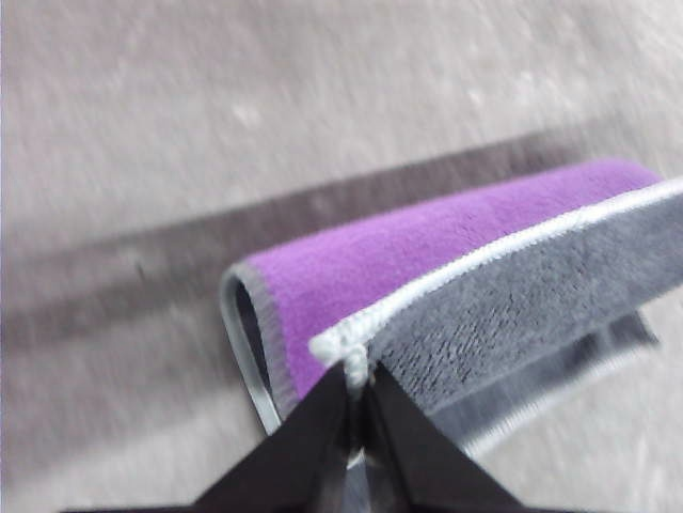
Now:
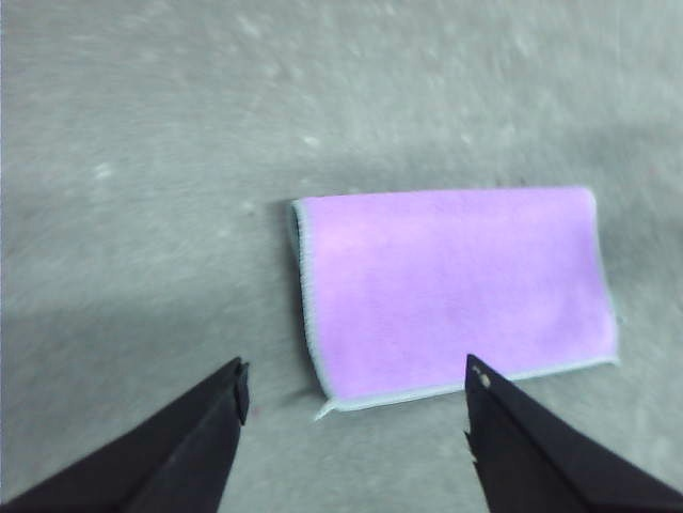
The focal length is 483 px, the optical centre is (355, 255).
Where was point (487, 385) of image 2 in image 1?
on the gripper
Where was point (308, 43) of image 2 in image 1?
out of view
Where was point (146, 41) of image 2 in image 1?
out of view
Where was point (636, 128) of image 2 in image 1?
[654, 69]
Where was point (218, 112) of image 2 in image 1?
[56, 60]
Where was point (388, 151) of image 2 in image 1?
[369, 123]
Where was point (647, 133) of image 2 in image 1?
[663, 75]
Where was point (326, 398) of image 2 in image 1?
out of view
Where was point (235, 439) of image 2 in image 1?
on the gripper
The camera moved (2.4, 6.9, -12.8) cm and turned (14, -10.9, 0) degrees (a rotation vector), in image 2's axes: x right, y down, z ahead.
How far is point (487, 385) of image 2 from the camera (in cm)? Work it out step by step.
Same point in image 1: it moves with the camera, so can't triangulate
Depth: about 10.8 cm
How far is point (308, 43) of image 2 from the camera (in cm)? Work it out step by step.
Same point in image 1: out of view, so can't triangulate
Depth: about 35.3 cm
